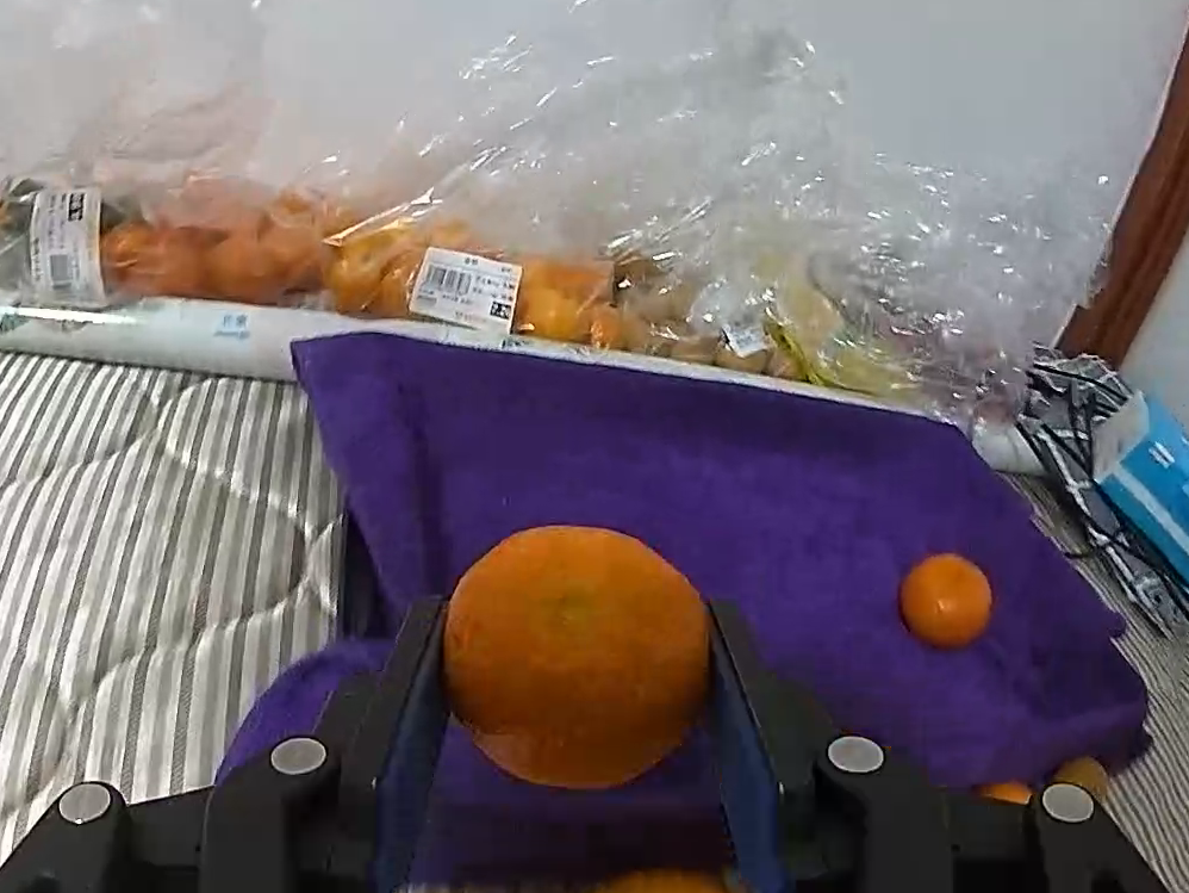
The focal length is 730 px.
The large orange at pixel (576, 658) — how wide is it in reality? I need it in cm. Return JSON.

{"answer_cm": 3.8}

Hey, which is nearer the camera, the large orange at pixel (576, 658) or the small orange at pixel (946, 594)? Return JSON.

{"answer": "large orange"}

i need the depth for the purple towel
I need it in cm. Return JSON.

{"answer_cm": 34.1}

